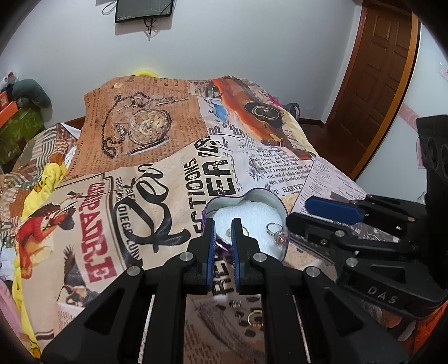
Out of the tiny studs at (235, 303) and the spot at (133, 88), closest to the camera is the tiny studs at (235, 303).
Out of the spot at (298, 208) and the spot at (109, 79), closest to the camera is the spot at (298, 208).
Out of the spot at (158, 91) and the spot at (302, 196), closest to the camera is the spot at (302, 196).
